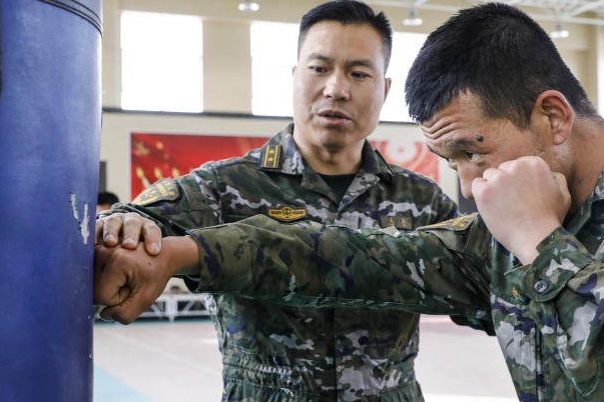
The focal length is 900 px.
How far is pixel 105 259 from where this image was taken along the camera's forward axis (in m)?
1.39

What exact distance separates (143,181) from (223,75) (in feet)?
8.84

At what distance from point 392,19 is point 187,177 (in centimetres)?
1733

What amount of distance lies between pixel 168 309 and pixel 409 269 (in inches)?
563

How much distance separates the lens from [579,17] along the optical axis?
2091 centimetres

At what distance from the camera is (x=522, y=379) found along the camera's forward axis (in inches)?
57.9

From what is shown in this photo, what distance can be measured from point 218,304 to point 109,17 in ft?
51.1

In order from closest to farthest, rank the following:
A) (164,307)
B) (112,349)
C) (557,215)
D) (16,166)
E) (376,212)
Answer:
(16,166), (557,215), (376,212), (112,349), (164,307)

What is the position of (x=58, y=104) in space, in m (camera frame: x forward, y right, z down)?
(1.12, -0.30, -0.12)

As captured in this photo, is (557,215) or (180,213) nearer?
(557,215)

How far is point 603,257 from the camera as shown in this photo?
1.41 meters

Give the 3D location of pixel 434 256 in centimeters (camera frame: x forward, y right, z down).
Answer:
(179, 27, 11)

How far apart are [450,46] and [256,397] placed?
0.88 metres

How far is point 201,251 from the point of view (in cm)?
164

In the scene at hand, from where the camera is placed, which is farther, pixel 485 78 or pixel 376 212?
pixel 376 212

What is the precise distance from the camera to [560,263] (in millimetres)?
1207

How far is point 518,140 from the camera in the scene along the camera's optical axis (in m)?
1.45

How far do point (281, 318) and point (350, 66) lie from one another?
0.66 m

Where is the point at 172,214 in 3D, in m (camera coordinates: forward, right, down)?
(1.99, -0.28, 0.03)

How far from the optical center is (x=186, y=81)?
1778 cm

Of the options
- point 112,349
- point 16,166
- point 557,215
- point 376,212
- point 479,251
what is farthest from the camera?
point 112,349

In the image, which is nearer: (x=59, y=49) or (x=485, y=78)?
(x=59, y=49)

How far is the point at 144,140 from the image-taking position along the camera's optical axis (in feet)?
54.2
